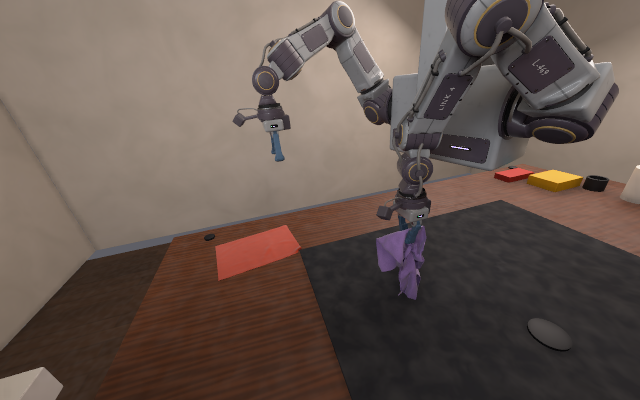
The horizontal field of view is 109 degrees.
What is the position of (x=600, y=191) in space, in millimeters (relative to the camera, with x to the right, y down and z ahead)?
(1218, -37, 1003)

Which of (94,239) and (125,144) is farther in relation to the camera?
(94,239)

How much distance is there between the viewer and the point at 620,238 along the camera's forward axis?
2.399 feet

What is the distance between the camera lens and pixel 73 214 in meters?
2.03

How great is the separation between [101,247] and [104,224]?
0.26 meters

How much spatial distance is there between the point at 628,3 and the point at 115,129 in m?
3.97

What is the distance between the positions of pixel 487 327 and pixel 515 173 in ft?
3.33

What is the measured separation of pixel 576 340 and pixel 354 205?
0.75 metres

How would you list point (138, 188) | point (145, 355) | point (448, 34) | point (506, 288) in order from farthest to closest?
1. point (138, 188)
2. point (506, 288)
3. point (145, 355)
4. point (448, 34)

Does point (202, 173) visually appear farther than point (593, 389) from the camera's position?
Yes

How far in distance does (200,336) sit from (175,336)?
0.206 ft

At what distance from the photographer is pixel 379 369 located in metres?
0.45

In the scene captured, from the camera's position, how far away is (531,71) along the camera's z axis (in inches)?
12.77

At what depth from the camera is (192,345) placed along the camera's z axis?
0.53 metres

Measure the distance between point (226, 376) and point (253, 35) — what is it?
7.381 feet

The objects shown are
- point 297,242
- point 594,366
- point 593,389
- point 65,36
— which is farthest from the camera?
point 65,36

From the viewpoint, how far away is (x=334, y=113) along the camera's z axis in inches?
91.92

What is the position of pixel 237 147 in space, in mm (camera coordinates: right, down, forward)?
(-786, -500, 2200)

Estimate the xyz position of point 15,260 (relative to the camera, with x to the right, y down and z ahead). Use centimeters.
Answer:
(-199.5, 39.6, 151.3)

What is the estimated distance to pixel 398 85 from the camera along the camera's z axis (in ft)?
2.07

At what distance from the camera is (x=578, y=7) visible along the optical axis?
1894 millimetres

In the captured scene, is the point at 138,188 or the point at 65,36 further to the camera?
the point at 138,188

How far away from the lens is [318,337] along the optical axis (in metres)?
0.52
